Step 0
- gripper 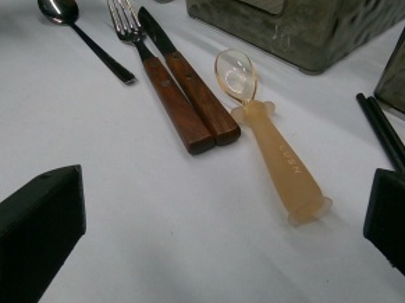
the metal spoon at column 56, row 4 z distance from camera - 11.5 inches
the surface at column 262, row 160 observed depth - 6.7 inches
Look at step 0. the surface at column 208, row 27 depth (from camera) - 10.7 inches
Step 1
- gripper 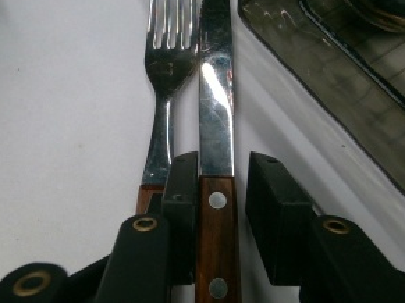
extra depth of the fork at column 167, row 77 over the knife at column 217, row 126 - 1.1 inches
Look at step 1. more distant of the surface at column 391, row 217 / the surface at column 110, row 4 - the surface at column 110, row 4
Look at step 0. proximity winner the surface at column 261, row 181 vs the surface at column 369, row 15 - the surface at column 261, row 181
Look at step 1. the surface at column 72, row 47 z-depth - 5.5 inches
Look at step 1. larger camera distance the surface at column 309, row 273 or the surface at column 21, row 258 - the surface at column 21, row 258
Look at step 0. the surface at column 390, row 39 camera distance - 9.4 inches
